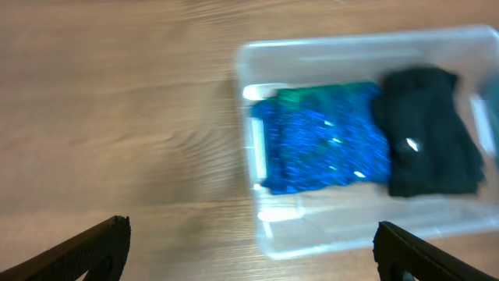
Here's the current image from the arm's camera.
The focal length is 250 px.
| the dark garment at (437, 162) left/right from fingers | 287 millimeters to the right |
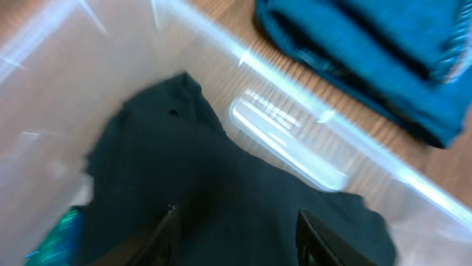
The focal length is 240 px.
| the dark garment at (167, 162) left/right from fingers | 38 millimeters to the left |
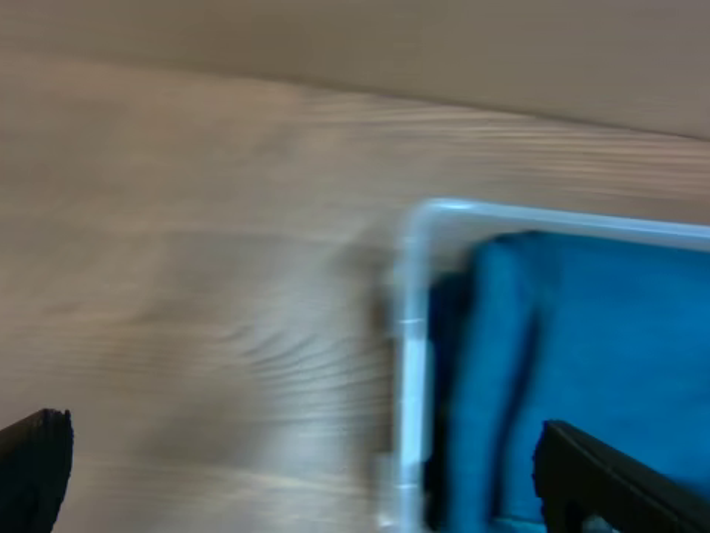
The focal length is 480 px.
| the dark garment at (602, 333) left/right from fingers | 196 millimeters to the right |
